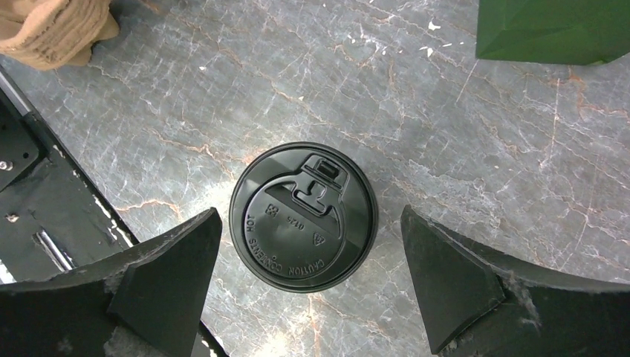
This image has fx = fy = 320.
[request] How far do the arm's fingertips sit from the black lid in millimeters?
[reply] 30 millimeters, roughly.
